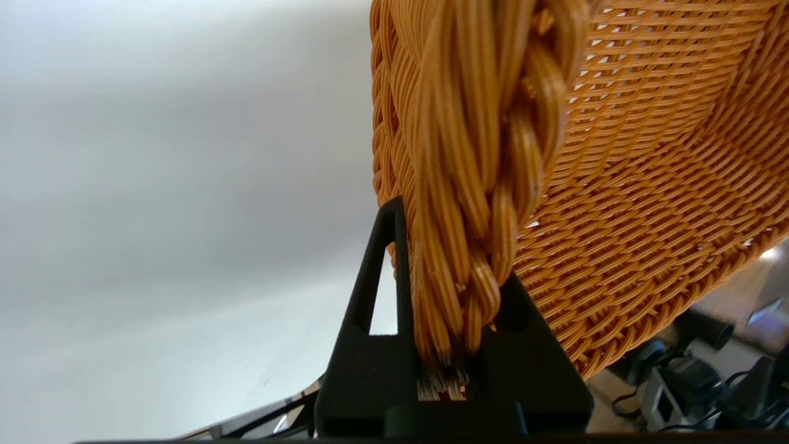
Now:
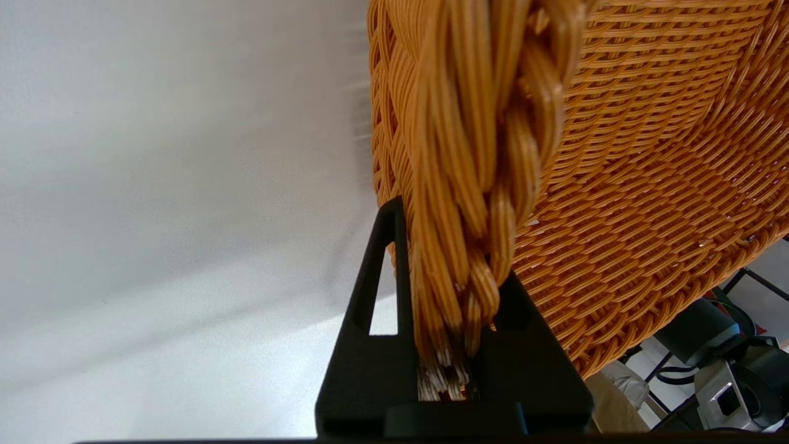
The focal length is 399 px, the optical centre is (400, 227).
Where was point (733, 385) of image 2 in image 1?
[664, 388]
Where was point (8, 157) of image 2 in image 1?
[196, 92]
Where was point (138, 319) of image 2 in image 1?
[218, 212]
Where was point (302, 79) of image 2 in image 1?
[329, 79]
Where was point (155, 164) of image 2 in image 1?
[254, 110]
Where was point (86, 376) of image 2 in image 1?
[177, 250]
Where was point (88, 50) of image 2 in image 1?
[243, 49]
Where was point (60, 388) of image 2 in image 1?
[161, 255]
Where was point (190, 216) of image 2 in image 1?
[263, 145]
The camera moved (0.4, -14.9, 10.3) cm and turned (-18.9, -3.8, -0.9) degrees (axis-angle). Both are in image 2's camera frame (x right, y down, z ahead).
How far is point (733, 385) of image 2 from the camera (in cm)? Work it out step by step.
Same point in image 1: (664, 388)
Lens distortion: small
With the camera's turn undone = (664, 388) rotated by (18.9, 3.8, 0.9) degrees = (680, 256)
Parallax in y = 256 - 385 = -129 px
Pixels from centre = 256 - 227 = 29 px
Depth = (focal length · move down - pixels from centre · move ahead) / parallax = (399 · (-14.9) - 29 · 10.3) / (-129) = (-5945.1 - 298.7) / (-129) = -6243.8 / (-129) = 48.4 cm
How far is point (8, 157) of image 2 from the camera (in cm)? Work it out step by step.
Same point in image 1: (196, 92)
Lens distortion: small
With the camera's turn undone = (196, 92) rotated by (18.9, 3.8, 0.9) degrees = (197, -75)
Parallax in y = -75 - 157 = -232 px
Pixels from centre = -75 - 227 = -302 px
Depth = (focal length · move down - pixels from centre · move ahead) / parallax = (399 · (-14.9) - (-302) · 10.3) / (-232) = (-5945.1 - (-3110.6)) / (-232) = -2834.5 / (-232) = 12.2 cm
